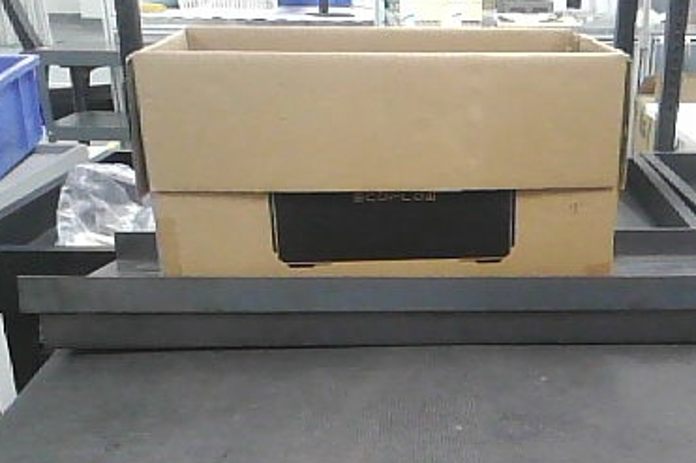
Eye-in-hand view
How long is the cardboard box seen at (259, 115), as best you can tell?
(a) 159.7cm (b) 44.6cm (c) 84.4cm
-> b
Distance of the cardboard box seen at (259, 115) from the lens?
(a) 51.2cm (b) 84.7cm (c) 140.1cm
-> b
